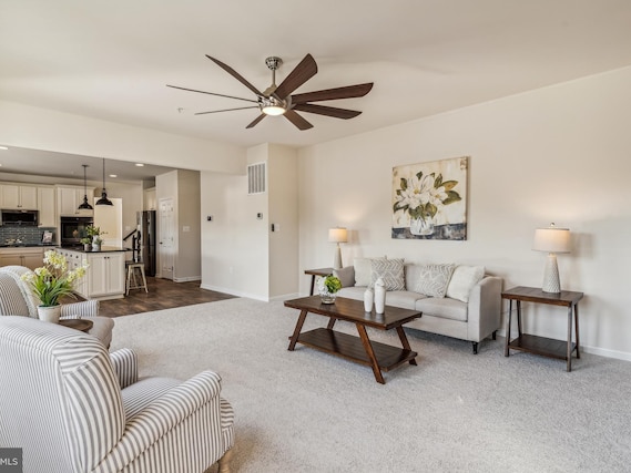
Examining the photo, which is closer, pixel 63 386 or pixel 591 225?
pixel 63 386

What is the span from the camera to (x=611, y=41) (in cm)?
303

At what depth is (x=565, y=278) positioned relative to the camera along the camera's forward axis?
12.9 feet

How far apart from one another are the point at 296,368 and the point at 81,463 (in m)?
2.25

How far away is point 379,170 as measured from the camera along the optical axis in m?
5.48

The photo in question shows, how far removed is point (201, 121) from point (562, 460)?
4954 mm

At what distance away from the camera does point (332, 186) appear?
20.1 feet

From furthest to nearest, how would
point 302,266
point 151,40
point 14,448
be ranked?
point 302,266 > point 151,40 > point 14,448

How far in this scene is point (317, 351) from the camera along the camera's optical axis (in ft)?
12.3

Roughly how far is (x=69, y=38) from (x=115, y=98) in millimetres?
1285

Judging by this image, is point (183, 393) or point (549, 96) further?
point (549, 96)

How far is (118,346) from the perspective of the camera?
3.85 metres

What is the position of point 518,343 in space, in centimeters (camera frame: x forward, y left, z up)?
(372, -204, -108)

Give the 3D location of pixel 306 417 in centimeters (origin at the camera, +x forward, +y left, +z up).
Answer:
(248, 6, -125)

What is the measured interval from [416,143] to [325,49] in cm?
244

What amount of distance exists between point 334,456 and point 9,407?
162 cm

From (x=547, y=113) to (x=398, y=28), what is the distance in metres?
2.27

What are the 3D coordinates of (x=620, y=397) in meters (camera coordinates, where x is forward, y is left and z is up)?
(2.88, -2.35, -1.24)

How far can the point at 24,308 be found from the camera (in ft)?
9.44

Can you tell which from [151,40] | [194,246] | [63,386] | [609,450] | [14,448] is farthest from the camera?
[194,246]

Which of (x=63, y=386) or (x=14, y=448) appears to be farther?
(x=14, y=448)

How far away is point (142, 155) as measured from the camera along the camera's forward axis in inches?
203

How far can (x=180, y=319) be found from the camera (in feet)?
16.3
